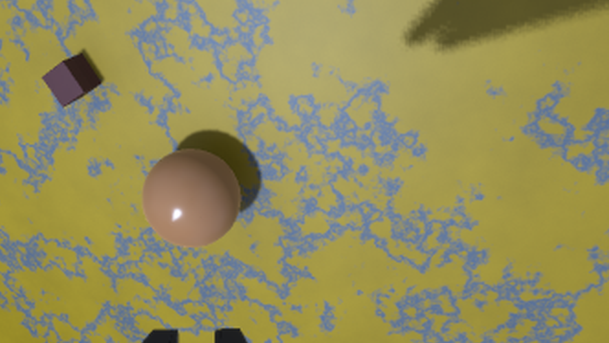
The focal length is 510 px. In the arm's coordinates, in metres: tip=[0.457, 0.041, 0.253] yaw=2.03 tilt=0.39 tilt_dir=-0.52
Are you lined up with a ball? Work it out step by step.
Ball: at (191, 199)
Where the gripper would land: (334, 92)
Offset right in the image ≈ -0.073 m
Offset up in the image ≈ -0.055 m
Image right, in the arm's axes = (cos(yaw), sin(yaw)) = (cos(2.03), sin(2.03)) = (-0.443, 0.896)
Image up, in the arm's axes = (-sin(yaw), cos(yaw)) = (-0.896, -0.443)
Move = offset right × image right + offset up × image up = -0.073 × (-0.443, 0.896) + (-0.055) × (-0.896, -0.443) = (0.082, -0.041) m
Target = tip + move = (0.457, 0.041) + (0.082, -0.041) = (0.539, 0.000) m
Length of the move = √(0.082² + (-0.041)²) = 0.092 m
Lined up (within 0.02 m)? 0.092 ≥ 0.02, so no
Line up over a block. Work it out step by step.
Block: at (72, 79)
Where the gripper would land: (334, 92)
Offset right in the image ≈ -0.170 m
Offset up in the image ≈ -0.002 m
Image right, in the arm's axes = (cos(yaw), sin(yaw)) = (cos(2.03), sin(2.03)) = (-0.443, 0.896)
Image up, in the arm's axes = (-sin(yaw), cos(yaw)) = (-0.896, -0.443)
Move = offset right × image right + offset up × image up = -0.170 × (-0.443, 0.896) + (-0.002) × (-0.896, -0.443) = (0.077, -0.151) m
Target = tip + move = (0.457, 0.041) + (0.077, -0.151) = (0.534, -0.110) m
Length of the move = √(0.077² + (-0.151)²) = 0.169 m
Lined up already (within 0.02 m)? 0.169 ≥ 0.02, so no
